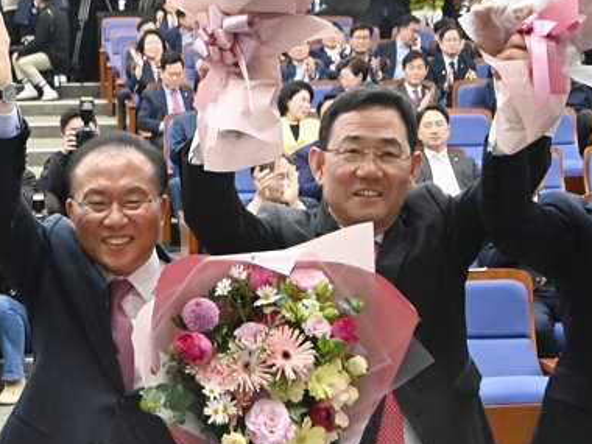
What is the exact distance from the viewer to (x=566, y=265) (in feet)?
6.94

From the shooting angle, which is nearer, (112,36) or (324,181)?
(324,181)

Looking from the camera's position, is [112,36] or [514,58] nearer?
[514,58]

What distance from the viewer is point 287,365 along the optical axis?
1.63 meters

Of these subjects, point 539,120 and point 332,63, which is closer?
point 539,120

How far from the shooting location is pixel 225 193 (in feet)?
6.27

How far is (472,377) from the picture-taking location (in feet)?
6.63

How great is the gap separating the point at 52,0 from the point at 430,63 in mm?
4129

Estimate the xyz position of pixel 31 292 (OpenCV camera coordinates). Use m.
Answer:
(-0.46, 0.12, 1.92)

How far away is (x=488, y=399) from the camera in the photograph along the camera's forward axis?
393cm

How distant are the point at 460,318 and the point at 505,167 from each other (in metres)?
0.28

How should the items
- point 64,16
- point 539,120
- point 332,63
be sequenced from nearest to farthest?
point 539,120, point 332,63, point 64,16

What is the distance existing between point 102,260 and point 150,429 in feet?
0.98

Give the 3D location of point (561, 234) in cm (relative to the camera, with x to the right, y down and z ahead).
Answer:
(46, 2, 209)

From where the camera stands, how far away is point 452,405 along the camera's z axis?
1.98 meters

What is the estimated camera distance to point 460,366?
202 centimetres

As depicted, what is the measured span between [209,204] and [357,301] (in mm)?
330

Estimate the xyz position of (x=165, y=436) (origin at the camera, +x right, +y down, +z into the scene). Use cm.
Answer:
(-22, 36, 185)

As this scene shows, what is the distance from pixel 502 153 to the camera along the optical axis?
1.92m

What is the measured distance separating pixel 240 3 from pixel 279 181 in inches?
106

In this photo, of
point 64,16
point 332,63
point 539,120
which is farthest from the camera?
point 64,16

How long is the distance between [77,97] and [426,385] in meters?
9.43

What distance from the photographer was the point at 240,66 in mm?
1840
